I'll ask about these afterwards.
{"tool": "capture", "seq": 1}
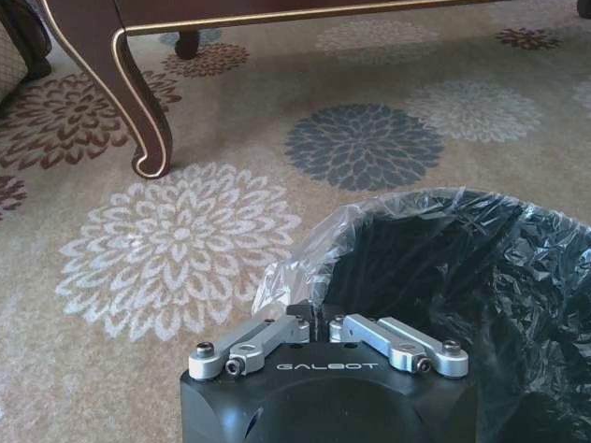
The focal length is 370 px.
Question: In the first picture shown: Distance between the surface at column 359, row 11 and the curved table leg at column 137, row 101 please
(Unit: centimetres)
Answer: 44.7

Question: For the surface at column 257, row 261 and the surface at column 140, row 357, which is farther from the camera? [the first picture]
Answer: surface at column 257, row 261

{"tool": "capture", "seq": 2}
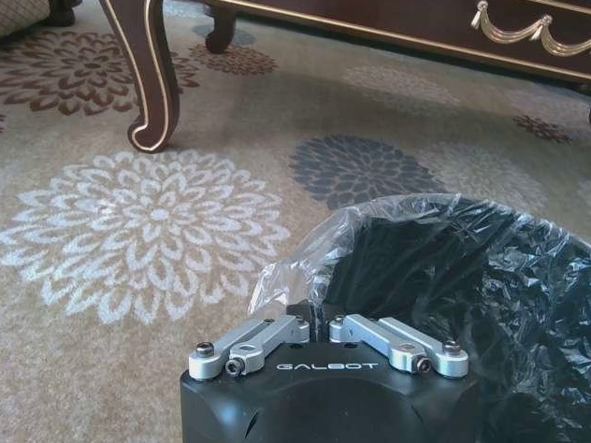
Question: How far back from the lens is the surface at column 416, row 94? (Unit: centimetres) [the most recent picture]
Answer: 136.7

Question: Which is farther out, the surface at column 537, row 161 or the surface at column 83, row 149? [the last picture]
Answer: surface at column 537, row 161

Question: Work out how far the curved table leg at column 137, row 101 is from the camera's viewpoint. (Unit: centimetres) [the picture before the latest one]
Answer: 71.7

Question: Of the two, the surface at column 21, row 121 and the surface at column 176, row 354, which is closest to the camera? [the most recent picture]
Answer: surface at column 176, row 354

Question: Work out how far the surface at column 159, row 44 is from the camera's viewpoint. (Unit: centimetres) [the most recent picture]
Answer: 65.5

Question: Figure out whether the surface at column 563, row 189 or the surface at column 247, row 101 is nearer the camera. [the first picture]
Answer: surface at column 563, row 189

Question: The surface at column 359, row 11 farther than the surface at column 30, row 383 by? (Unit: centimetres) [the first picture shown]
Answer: 12.8

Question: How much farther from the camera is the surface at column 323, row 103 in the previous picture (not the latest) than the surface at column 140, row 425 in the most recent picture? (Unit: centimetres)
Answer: 64.9

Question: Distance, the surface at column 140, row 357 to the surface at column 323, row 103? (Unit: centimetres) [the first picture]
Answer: 79.7

